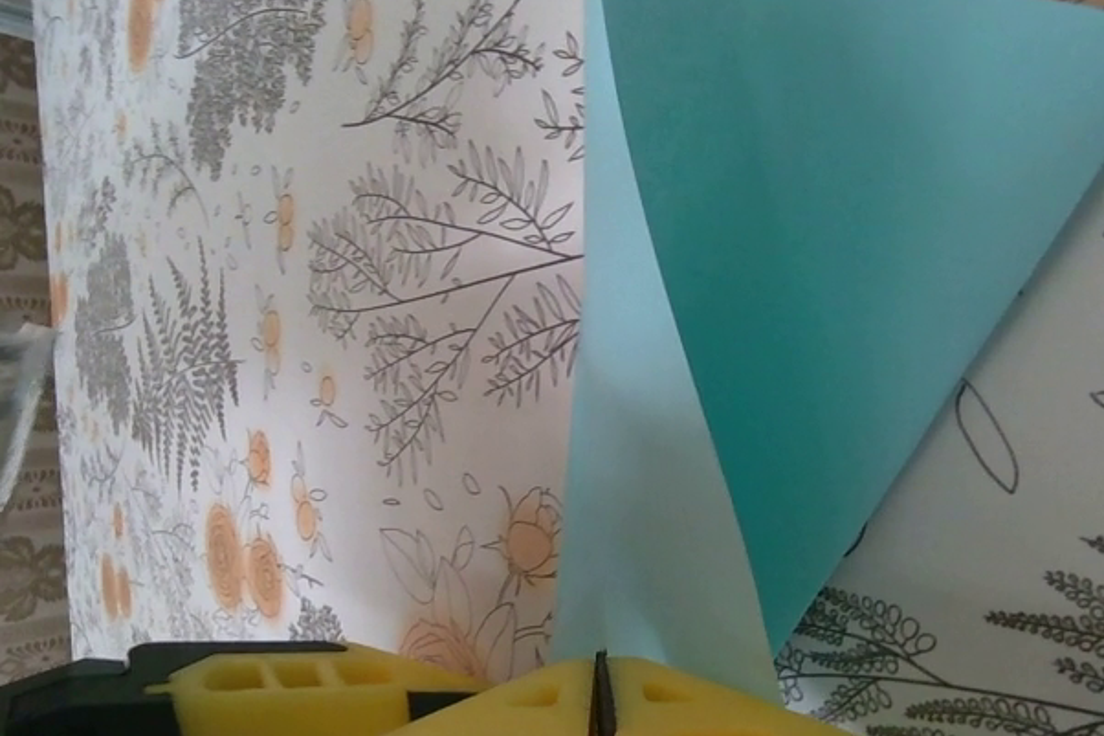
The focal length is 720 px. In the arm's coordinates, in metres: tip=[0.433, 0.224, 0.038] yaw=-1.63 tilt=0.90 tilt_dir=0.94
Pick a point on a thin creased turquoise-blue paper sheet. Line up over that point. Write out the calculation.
Thin creased turquoise-blue paper sheet: at (837, 164)
Where the gripper would land: (706, 648)
Offset right in the picture: about 0.025 m
Offset up in the picture: about 0.066 m
Picture right, in the arm's axes = (cos(yaw), sin(yaw)) = (cos(-1.63), sin(-1.63)) = (-0.059, -0.998)
Picture up, in the arm's axes = (-sin(yaw), cos(yaw)) = (0.998, -0.059)
Move = offset right * picture right + offset up * picture up = 0.025 * (-0.059, -0.998) + 0.066 * (0.998, -0.059) = (0.064, -0.029) m
New position = tip + move = (0.433, 0.224) + (0.064, -0.029) = (0.497, 0.195) m
Length of the move = sqrt(0.064^2 + (-0.029)^2) = 0.070 m
Lined up to begin with (within 0.02 m)? 0.070 >= 0.02, so no
